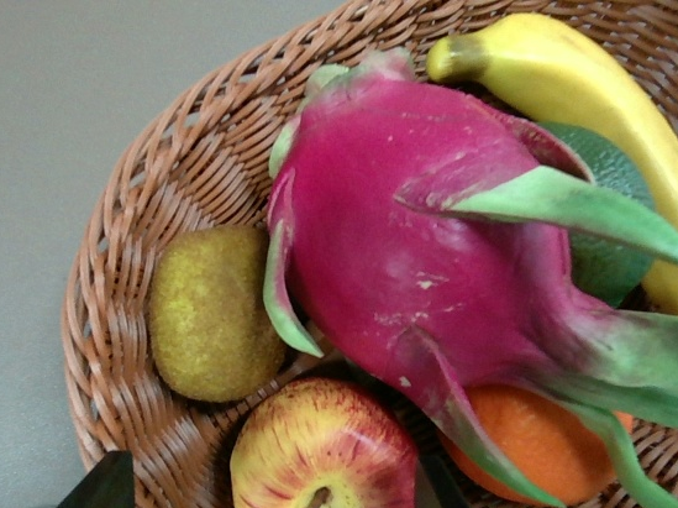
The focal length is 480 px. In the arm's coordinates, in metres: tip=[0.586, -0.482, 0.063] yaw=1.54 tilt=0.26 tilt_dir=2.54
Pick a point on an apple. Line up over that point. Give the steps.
Apple: pixel (322, 496)
Spot straight below the gripper: (275, 483)
Error right in the image: about 0.016 m
Error up in the image: about -0.007 m
Image right, in the arm's axes = (cos(yaw), sin(yaw)) = (cos(1.54), sin(1.54)) = (0.031, 1.000)
Image up, in the arm's axes = (-sin(yaw), cos(yaw)) = (-1.000, 0.031)
Move = error right * image right + error up * image up = 0.016 * (0.031, 1.000) + (-0.007) * (-1.000, 0.031) = (0.007, 0.016) m
Goal = tip + move = (0.586, -0.482) + (0.007, 0.016) = (0.593, -0.466) m
Length of the move = sqrt(0.007^2 + 0.016^2) = 0.017 m
Lined up already (within 0.02 m)? 0.017 < 0.02, so yes
